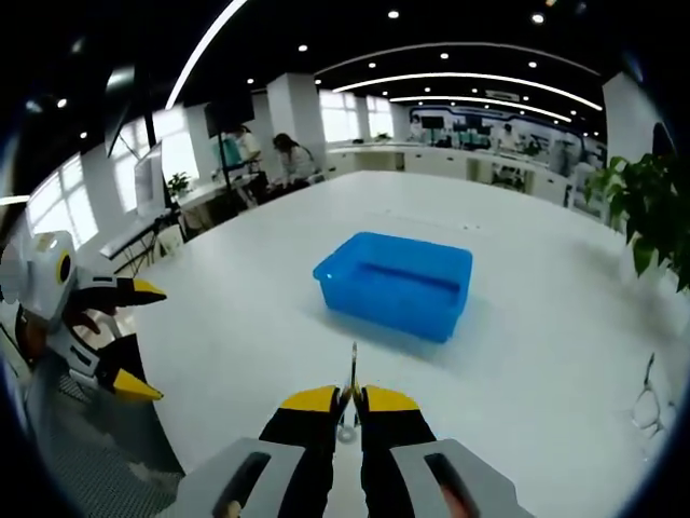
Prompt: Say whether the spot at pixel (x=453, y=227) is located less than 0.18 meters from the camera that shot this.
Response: no

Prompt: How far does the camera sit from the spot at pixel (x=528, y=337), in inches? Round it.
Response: Somewhere near 8 inches.

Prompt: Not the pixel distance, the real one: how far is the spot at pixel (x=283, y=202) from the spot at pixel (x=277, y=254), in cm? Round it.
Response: Around 41 centimeters, point to point.

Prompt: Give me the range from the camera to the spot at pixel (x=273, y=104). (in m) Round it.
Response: 3.20 meters or so.

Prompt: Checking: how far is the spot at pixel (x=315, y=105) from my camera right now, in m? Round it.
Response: Its depth is about 3.49 meters.

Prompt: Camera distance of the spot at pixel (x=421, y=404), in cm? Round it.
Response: The camera is 17 centimeters from the spot at pixel (x=421, y=404).

